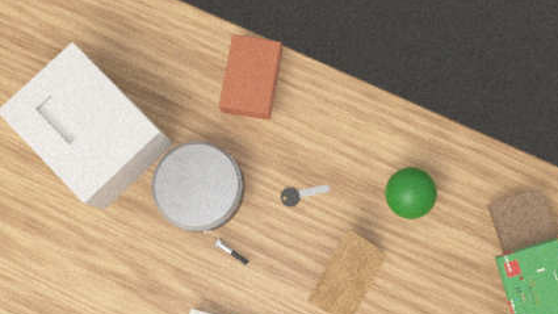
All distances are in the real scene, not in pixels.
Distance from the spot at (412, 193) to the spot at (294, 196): 119 mm
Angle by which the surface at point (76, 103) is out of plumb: 90 degrees
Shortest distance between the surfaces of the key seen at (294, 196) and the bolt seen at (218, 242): 62 mm
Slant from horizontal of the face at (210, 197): 0 degrees
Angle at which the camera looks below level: 81 degrees
